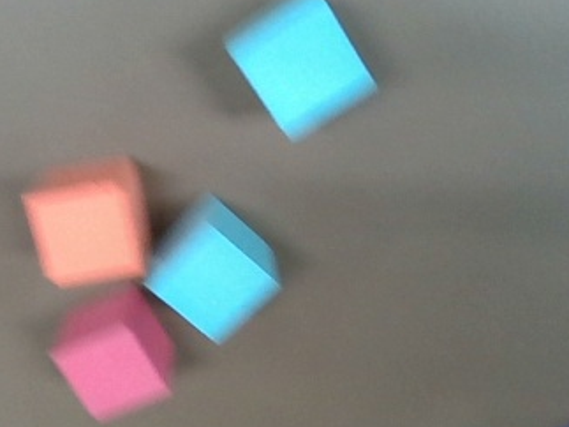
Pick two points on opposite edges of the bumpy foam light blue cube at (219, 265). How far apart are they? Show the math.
Actual span ≈ 7.8 cm
Opposite edges: (178, 311), (253, 229)
Apparent span = √((253 − 178)² + (311 − 229)²) = 111 px
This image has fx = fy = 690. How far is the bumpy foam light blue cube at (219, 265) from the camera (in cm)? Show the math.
Depth = focal length × actual span ÷ apparent span = 690 × 7.8 ÷ 111 = 48.5 cm
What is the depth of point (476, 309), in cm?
51.4
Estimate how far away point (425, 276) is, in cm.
50.5
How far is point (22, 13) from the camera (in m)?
0.441
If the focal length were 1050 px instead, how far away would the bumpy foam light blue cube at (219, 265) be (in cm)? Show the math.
Depth = focal length × actual span ÷ apparent span = 1050 × 7.8 ÷ 111 = 73.8 cm
